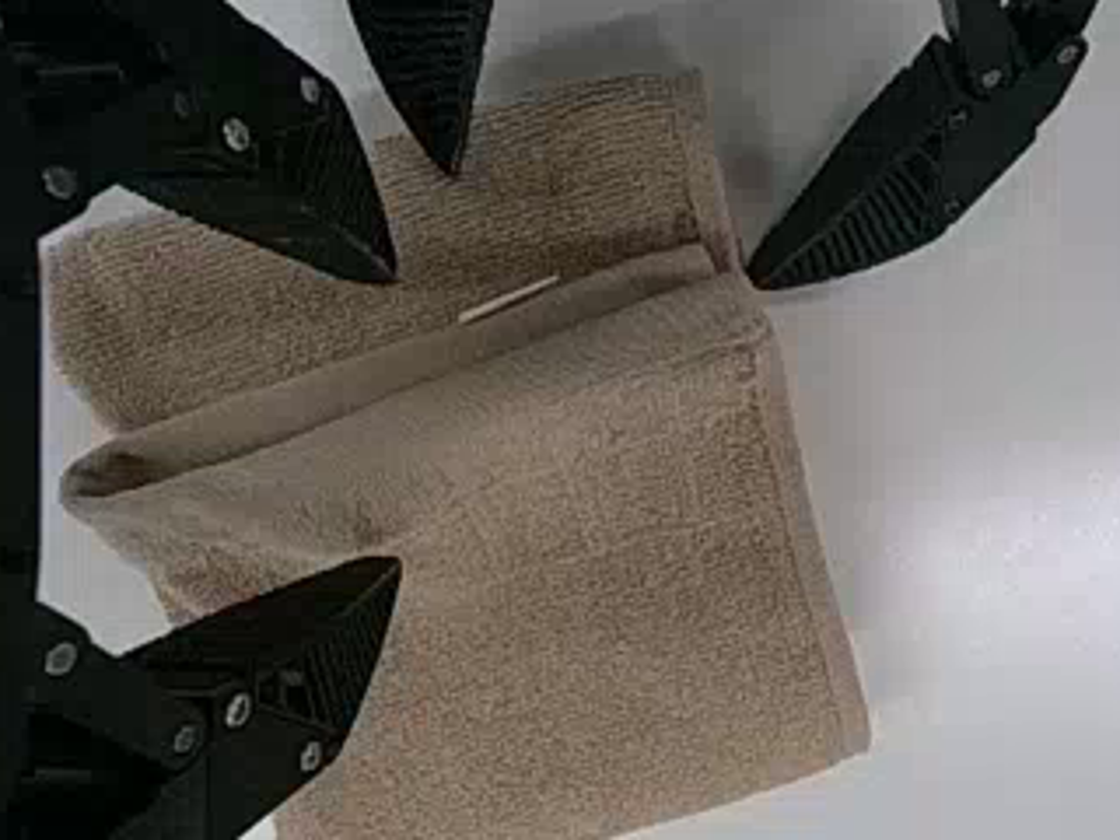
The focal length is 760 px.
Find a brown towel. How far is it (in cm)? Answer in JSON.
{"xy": [544, 449], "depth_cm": 22.0}
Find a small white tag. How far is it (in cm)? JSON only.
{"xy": [537, 288], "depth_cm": 22.4}
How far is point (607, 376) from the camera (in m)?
0.209
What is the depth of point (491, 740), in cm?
25.0
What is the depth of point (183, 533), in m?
0.218
